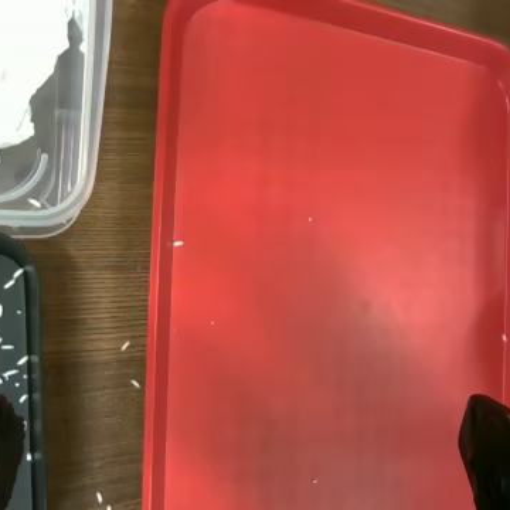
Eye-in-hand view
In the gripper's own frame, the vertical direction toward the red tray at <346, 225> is down.
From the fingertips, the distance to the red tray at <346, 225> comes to 23.7 centimeters.
